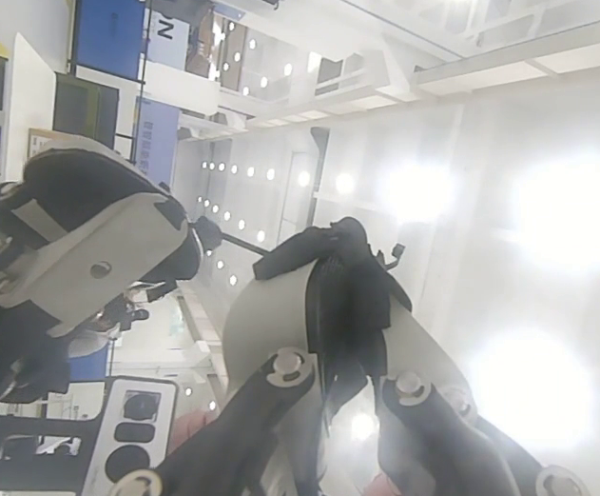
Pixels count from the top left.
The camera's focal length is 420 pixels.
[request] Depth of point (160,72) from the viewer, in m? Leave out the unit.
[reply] 6.525
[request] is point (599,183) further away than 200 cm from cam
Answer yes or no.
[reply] Yes.
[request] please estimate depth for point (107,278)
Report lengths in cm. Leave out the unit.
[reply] 13.8
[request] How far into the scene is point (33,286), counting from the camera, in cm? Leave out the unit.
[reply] 13.2
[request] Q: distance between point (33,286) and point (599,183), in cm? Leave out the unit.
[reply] 418.8
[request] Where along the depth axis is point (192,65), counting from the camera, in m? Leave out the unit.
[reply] 6.901
